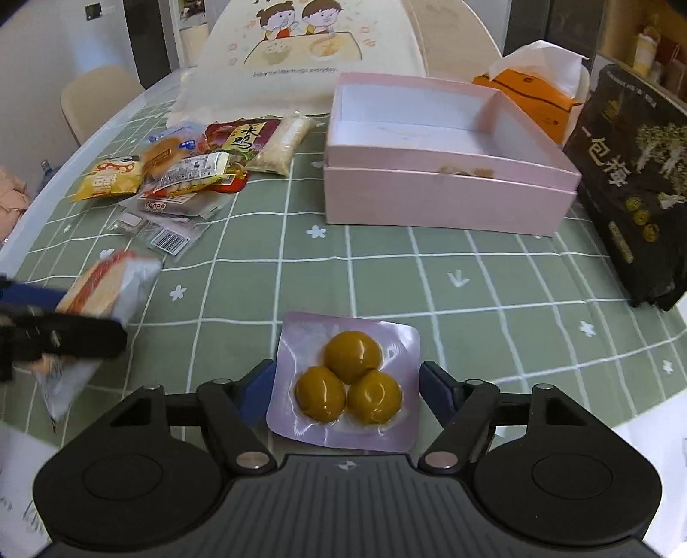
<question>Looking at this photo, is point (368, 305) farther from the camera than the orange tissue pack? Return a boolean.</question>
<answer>false</answer>
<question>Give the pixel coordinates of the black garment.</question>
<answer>not in frame</answer>
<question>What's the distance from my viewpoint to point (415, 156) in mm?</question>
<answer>192</answer>
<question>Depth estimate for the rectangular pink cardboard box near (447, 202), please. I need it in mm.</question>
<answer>218</answer>
